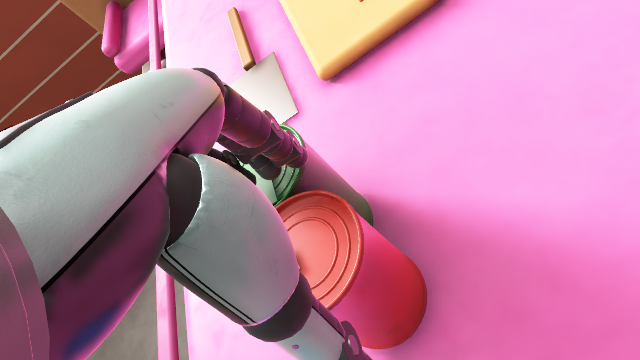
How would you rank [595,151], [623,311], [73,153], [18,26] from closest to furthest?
[73,153]
[623,311]
[595,151]
[18,26]

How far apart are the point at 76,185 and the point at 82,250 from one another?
0.011 m

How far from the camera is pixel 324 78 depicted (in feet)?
1.288

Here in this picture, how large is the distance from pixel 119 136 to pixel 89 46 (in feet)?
8.488

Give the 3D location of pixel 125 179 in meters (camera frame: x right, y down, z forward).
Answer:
(-0.035, 0.000, 0.071)

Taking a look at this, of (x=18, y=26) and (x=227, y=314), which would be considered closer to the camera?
(x=227, y=314)

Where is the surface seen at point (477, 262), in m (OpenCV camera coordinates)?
(0.099, 0.052, 0.248)

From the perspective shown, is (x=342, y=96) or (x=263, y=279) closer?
(x=263, y=279)

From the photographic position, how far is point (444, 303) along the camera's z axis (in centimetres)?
24.7

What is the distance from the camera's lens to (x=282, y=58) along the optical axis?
463 millimetres

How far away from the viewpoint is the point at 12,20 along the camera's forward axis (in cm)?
201.4

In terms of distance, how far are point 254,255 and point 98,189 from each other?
0.039 m

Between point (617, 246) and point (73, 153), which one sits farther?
point (617, 246)

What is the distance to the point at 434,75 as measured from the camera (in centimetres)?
33.4

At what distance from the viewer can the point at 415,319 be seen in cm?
24.2

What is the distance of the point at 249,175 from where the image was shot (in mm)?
221

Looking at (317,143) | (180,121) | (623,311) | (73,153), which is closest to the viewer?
(73,153)

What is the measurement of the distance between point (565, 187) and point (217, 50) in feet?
1.538

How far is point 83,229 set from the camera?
0.199 feet

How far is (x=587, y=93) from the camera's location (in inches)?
10.27

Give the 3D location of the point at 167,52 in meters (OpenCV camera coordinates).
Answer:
(-0.250, -0.209, 0.647)

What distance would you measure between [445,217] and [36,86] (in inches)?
107.08

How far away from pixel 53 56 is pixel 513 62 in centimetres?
257.3
